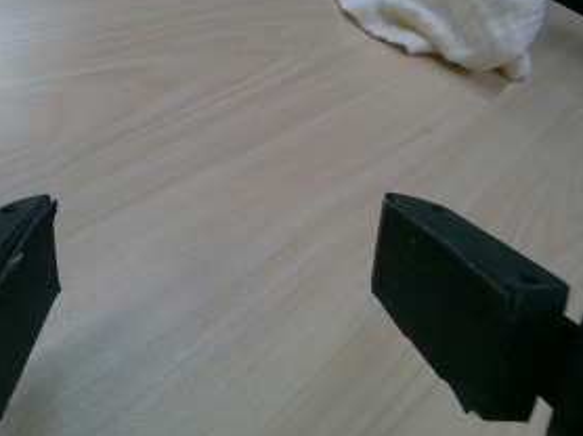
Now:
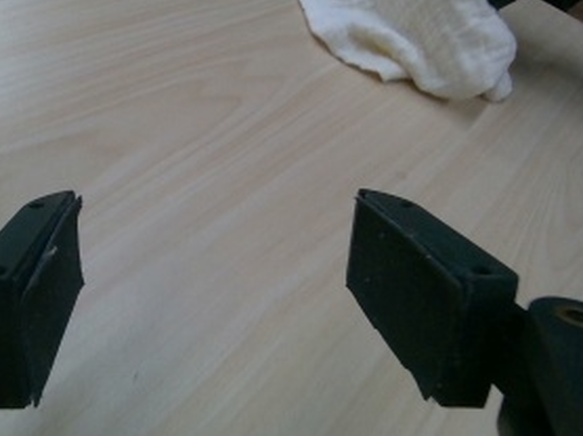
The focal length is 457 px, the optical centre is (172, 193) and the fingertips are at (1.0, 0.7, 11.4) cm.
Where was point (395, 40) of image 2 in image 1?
[422, 14]
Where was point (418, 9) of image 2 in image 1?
out of view
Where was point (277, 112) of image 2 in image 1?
[310, 70]
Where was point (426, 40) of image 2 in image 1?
[454, 13]
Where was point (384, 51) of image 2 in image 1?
[411, 26]
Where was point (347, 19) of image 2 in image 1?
out of view
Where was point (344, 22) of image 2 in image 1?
out of view
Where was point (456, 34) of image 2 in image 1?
[485, 4]
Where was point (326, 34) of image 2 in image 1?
[355, 10]
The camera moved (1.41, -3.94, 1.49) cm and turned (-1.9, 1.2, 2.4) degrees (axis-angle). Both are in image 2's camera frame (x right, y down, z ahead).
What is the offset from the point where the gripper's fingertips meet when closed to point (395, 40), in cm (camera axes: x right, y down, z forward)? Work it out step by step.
Match in image 1: (422, 14)
Lens distortion: small
With the camera's turn undone = (422, 14) rotated by (1.9, -1.2, -2.4) degrees = (405, -12)
Shift in y = -12 - 40 = -52 px
Pixels from centre = -12 - 193 = -205 px
Depth = (focal length × move down - pixels from centre × move ahead) / shift = (457 × (-3.94) - (-205) × 1.49) / (-52) = (-1800.58 - (-305.45)) / (-52) = -1495.13 / (-52) = 28.8 cm
Right of the camera ≈ 14.2 cm
Down from the camera ≈ -9.7 cm
From the fingertips = (right, down, depth) - fingertips = (14.2, -9.7, 28.8) - (1.0, 0.7, 11.4) = (13.2, -10.4, 17.4) cm
Is that point where the fingertips would close? no
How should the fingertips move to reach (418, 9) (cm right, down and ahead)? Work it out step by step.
Match in image 1: out of view, so can't triangulate
Depth by eye ≈ 28.7 cm
Right of the camera ≈ 15.6 cm
Down from the camera ≈ -11.7 cm
From the fingertips = (right, down, depth) - fingertips = (15.6, -11.7, 28.7) - (1.0, 0.7, 11.4) = (14.6, -12.4, 17.3) cm
Is that point where the fingertips would close? no
